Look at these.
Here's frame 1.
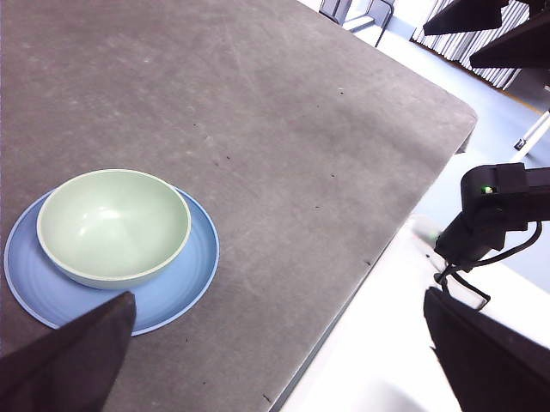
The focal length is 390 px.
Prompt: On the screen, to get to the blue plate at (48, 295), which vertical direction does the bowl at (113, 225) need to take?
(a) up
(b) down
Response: b

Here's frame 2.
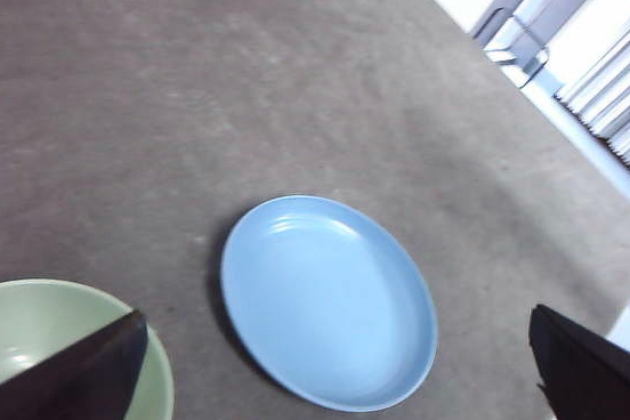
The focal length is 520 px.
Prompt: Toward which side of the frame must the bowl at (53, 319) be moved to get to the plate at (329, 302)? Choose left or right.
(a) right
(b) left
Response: a

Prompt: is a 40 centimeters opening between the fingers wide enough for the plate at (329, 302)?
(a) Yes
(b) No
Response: a

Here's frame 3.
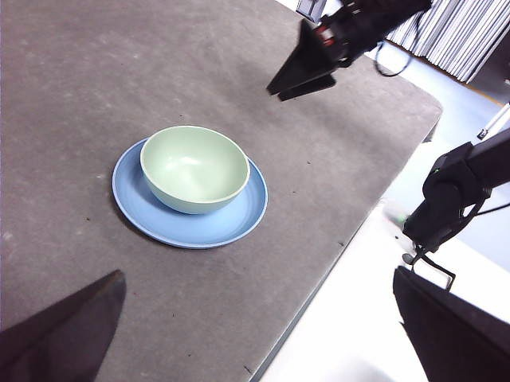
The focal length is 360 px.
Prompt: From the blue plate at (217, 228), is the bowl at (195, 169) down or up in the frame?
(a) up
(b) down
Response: a

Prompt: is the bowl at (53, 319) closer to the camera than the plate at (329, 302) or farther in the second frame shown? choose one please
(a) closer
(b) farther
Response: a

